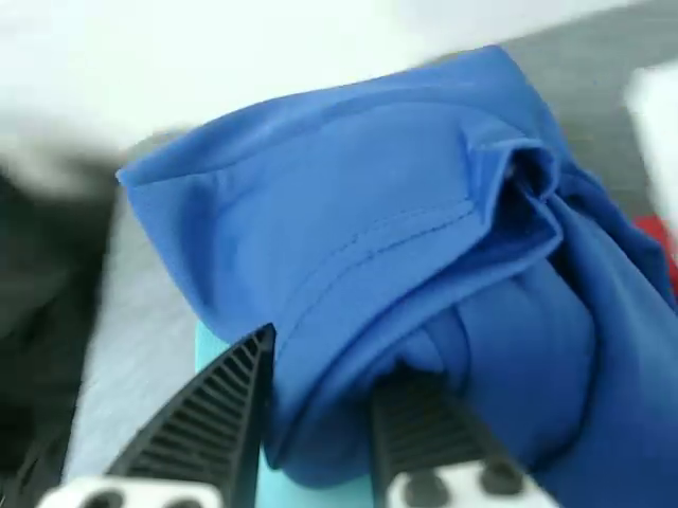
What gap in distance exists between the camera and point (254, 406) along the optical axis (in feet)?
0.329

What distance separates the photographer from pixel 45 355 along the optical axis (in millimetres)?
514

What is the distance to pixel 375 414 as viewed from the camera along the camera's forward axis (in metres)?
0.096

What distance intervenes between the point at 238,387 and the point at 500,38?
42.6 cm

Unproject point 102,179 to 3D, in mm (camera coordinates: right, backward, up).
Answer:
(-310, -633, 100)

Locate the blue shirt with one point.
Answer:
(402,264)

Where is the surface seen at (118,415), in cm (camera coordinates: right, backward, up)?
(-20.2, -44.3, -14.8)

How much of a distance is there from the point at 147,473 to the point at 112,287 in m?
0.474

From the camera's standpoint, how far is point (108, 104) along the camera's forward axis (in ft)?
1.697

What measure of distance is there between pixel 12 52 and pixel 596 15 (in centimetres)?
52.1

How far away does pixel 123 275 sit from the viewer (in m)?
0.506

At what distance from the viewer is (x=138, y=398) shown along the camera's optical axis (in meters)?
0.441

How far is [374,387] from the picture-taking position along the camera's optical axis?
0.343ft

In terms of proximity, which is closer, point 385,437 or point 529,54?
point 385,437

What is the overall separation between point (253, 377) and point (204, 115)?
481 mm

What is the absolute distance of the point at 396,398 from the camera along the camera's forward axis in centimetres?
10.0
